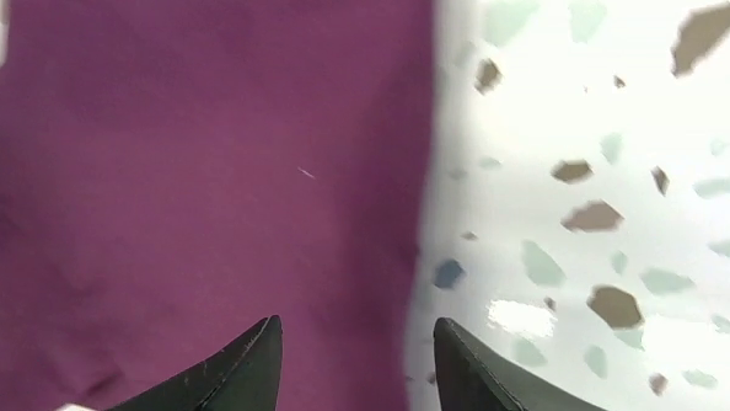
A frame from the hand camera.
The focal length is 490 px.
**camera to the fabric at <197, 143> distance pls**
22.6 centimeters.

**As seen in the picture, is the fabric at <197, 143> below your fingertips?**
No.

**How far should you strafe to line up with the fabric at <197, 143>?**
7.6 centimeters left.

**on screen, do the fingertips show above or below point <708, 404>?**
Above.

